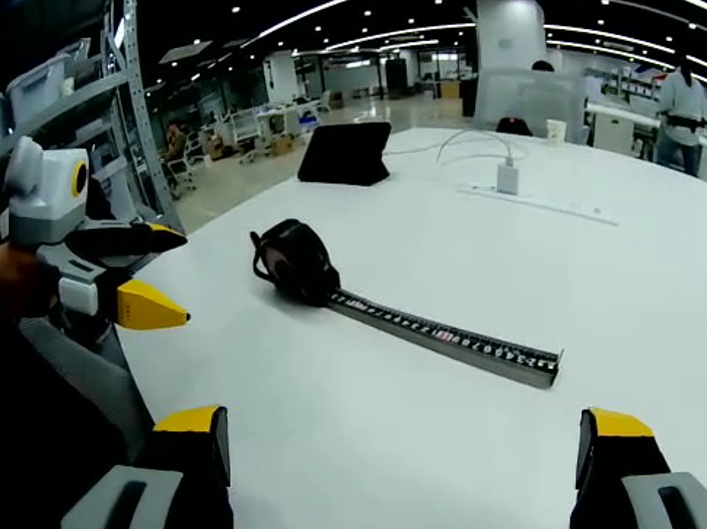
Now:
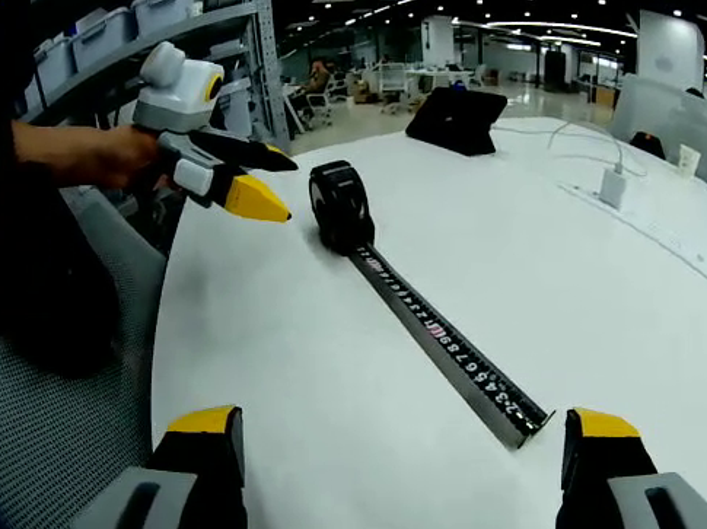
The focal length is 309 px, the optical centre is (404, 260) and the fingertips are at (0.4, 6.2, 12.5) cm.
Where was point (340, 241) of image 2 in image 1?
[312, 294]
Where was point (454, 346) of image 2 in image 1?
[465, 341]
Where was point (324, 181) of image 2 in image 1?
[281, 243]
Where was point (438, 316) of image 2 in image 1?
[438, 325]
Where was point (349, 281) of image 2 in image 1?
[338, 327]
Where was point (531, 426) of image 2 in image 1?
[551, 366]
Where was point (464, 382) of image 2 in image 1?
[488, 362]
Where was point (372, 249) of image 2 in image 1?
[344, 293]
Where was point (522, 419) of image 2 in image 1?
[543, 366]
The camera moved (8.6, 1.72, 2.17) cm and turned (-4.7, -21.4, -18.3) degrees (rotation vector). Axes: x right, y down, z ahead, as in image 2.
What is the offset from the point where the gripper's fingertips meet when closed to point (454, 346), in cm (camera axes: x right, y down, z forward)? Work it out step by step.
In image 1: (465, 341)
Lens distortion: small
Without the rotation = (465, 341) rotated by (4.7, 21.4, 18.3) degrees = (566, 360)
Shift in x = 566 - 454 = 112 px
Pixels from centre = 566 - 404 = 162 px
Depth = (focal length * move right - pixels from centre * move ahead) / shift = (309 * 8.6 - 162 * 2.17) / 112 = (2657.4 - 351.54) / 112 = 2305.86 / 112 = 20.6 cm
Right of the camera ~ 3.4 cm
Down from the camera ~ 5.9 cm
Offset = (right, down, depth) - fingertips = (3.4, 5.9, 20.6) - (0.4, 6.2, 12.5) = (3.0, -0.3, 8.1) cm
Between the fingers? no
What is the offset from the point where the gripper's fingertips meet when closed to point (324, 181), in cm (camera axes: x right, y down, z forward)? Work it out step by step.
In image 1: (281, 243)
Lens distortion: small
Without the rotation = (281, 243) rotated by (4.7, 21.4, 18.3) degrees = (415, 202)
Shift in x = 415 - 324 = 91 px
Pixels from centre = 415 - 404 = 11 px
Depth = (focal length * move right - pixels from centre * move ahead) / shift = (309 * 8.6 - 11 * 2.17) / 91 = (2657.4 - 23.87) / 91 = 2633.53 / 91 = 28.9 cm
Right of the camera ~ -7.9 cm
Down from the camera ~ -7.8 cm
Offset = (right, down, depth) - fingertips = (-7.9, -7.8, 28.9) - (0.4, 6.2, 12.5) = (-8.3, -14.0, 16.4) cm
Between the fingers? no
